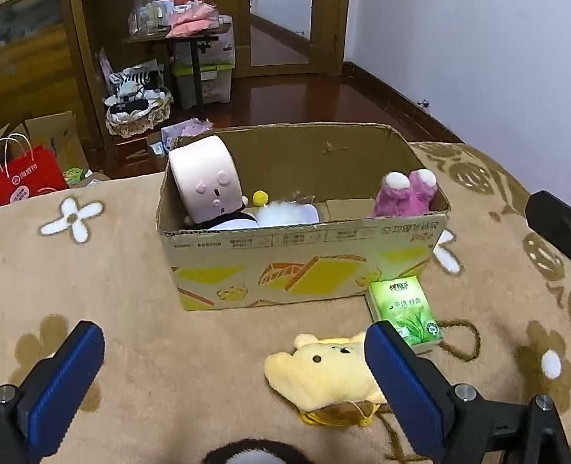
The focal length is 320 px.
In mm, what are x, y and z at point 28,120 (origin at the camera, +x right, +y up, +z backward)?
(-996, 456, -930)

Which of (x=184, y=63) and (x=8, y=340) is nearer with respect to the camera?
(x=8, y=340)

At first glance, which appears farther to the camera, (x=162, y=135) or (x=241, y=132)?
(x=162, y=135)

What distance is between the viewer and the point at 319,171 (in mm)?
373

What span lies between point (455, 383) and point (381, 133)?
272 millimetres

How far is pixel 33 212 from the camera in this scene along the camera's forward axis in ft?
1.190

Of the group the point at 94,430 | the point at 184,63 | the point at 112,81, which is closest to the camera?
the point at 94,430

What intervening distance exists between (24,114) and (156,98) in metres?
0.614

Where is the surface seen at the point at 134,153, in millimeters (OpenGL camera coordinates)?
(-570, 306, -1124)

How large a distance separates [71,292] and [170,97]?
44.32 inches

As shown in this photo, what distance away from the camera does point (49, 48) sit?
0.864m

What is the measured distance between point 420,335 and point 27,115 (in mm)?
1526

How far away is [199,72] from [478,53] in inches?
47.64

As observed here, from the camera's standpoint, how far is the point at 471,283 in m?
0.331

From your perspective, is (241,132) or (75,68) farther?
(75,68)

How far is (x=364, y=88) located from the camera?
76.15 inches

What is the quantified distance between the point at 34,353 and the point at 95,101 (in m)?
1.163

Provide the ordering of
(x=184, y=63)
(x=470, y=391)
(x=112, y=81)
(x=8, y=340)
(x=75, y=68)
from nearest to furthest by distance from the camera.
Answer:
(x=470, y=391), (x=8, y=340), (x=75, y=68), (x=112, y=81), (x=184, y=63)

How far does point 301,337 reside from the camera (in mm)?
254

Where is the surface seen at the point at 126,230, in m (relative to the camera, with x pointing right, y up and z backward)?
(-0.188, 0.002, -0.354)

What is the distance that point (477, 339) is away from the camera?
0.284 m

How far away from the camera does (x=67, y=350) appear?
0.245 feet

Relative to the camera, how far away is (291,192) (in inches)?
15.23
